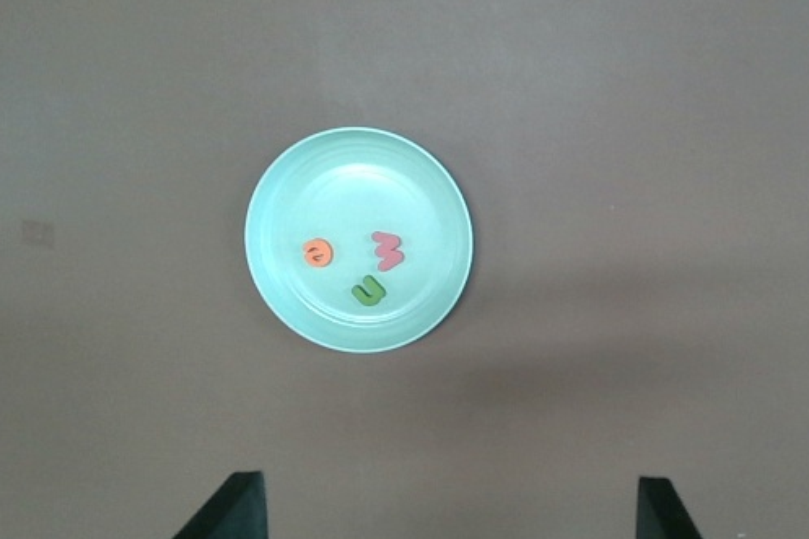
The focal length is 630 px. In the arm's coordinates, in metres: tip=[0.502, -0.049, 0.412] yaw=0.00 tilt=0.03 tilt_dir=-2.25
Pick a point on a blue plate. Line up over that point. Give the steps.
Blue plate: pixel (358, 232)
Going straight down, the gripper lands at: (491, 261)
Offset right in the image ≈ -0.118 m
Offset up in the image ≈ 0.029 m
Image right, in the arm's axes = (cos(yaw), sin(yaw)) = (cos(0.00), sin(0.00)) = (1.000, 0.000)
Image up, in the arm's axes = (-sin(yaw), cos(yaw)) = (0.000, 1.000)
Move = offset right × image right + offset up × image up = -0.118 × (1.000, 0.000) + 0.029 × (0.000, 1.000) = (-0.118, 0.029) m
New position = tip + move = (0.502, -0.049) + (-0.118, 0.029) = (0.384, -0.020) m
Length of the move = √((-0.118)² + 0.029²) = 0.122 m
Lined up before the move (within 0.02 m)? 0.122 ≥ 0.02, so no
